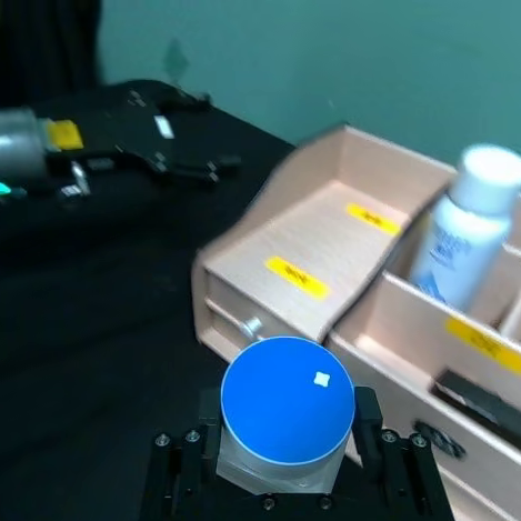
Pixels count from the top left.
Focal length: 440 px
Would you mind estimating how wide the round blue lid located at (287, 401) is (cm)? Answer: 4.6 cm.
